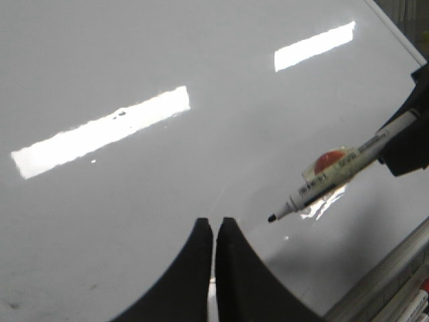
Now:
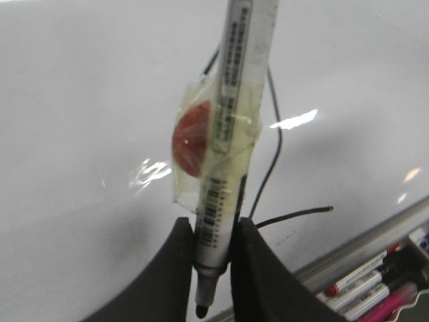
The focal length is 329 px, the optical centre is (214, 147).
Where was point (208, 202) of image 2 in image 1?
moved
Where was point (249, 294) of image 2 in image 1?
on the gripper
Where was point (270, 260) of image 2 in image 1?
on the gripper
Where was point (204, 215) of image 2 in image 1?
moved
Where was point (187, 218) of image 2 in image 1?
on the gripper
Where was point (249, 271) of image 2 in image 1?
on the gripper
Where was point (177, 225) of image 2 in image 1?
on the gripper
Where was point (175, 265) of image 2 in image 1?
on the gripper
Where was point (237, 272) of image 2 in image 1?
on the gripper
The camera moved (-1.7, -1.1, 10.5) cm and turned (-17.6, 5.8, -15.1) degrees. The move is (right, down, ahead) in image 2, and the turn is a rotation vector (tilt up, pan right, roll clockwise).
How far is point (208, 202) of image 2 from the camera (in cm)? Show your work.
In image 1: it moved, so can't triangulate
Depth by eye ≈ 10.6 cm
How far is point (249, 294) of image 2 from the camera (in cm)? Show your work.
In image 1: it moves with the camera, so can't triangulate
Depth by eye ≈ 7.9 cm
